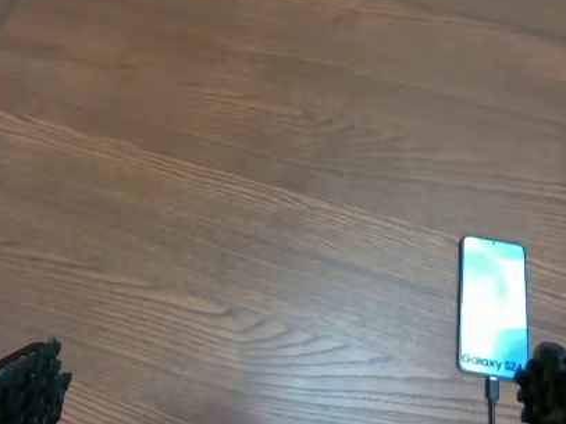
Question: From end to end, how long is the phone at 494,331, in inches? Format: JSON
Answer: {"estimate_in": 6.1}

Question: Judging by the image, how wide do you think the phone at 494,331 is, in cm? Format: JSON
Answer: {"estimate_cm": 7.8}

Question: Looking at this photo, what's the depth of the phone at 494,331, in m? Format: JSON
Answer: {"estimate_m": 0.502}

